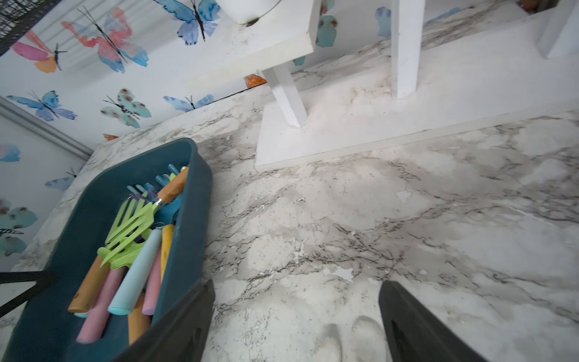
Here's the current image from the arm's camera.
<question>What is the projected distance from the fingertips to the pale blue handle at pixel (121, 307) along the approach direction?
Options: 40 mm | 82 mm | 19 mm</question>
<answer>82 mm</answer>
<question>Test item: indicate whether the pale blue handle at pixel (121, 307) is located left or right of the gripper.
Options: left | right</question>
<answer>left</answer>
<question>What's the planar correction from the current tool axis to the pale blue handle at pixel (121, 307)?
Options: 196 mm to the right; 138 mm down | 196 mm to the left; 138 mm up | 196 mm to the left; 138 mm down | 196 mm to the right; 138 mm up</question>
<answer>196 mm to the left; 138 mm down</answer>
